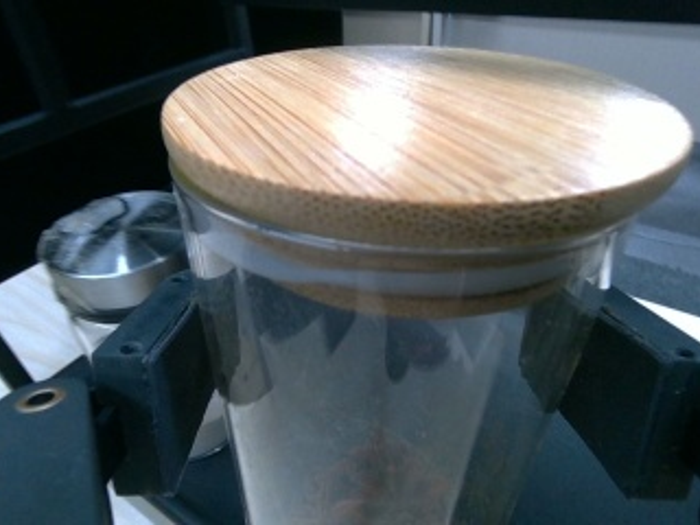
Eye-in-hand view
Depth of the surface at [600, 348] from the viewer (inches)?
3.1 inches
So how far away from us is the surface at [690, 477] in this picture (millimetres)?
73 millimetres
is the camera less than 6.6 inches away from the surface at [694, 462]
Yes
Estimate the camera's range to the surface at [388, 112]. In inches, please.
2.2 inches
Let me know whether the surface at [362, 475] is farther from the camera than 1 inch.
Yes
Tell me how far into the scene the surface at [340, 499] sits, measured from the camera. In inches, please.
2.6 inches
